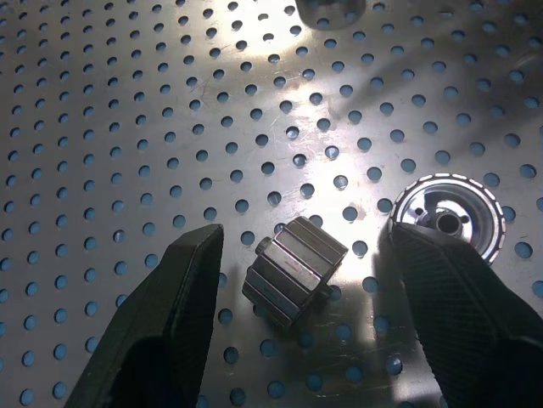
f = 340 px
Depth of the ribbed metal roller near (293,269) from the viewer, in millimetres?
110 mm
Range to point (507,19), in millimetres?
160 mm
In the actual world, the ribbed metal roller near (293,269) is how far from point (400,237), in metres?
0.036 m
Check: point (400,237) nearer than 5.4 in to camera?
Yes
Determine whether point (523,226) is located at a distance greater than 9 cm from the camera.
Yes
